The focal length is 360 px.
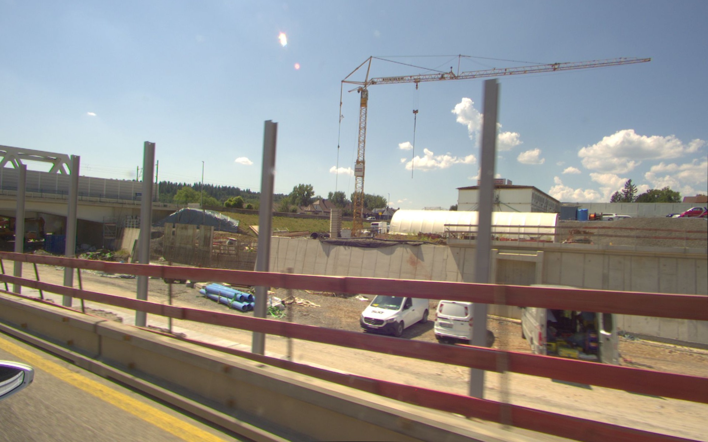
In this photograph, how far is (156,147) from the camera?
11.2 m

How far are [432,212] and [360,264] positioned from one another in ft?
114

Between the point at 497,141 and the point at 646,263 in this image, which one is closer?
the point at 497,141

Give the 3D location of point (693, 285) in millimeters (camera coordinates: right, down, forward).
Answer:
(19095, 3124, 20397)

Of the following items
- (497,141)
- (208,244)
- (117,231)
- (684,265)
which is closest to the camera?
(497,141)

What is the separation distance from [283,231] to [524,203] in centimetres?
4795

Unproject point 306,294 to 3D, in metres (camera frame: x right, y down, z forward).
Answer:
(-3.55, 4.76, 26.77)

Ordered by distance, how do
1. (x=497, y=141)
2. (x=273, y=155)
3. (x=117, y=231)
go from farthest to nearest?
(x=117, y=231)
(x=273, y=155)
(x=497, y=141)

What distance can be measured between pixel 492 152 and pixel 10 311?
786 cm

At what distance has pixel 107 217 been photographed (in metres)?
58.9

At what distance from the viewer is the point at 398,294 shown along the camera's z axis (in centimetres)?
1688

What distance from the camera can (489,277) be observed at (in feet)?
19.1

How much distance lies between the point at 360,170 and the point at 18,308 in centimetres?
4607

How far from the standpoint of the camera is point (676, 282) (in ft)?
68.1

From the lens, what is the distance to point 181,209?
2546 inches

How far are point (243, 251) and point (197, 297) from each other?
21647 mm

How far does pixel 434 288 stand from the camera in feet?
91.0

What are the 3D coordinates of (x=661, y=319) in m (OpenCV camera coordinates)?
(17.58, 5.03, 20.74)

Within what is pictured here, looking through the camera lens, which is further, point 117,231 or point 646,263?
point 117,231

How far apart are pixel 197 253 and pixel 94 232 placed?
2815 cm

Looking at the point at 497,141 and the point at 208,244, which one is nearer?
the point at 497,141

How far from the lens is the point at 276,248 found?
36751mm

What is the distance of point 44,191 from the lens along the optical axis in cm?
6219
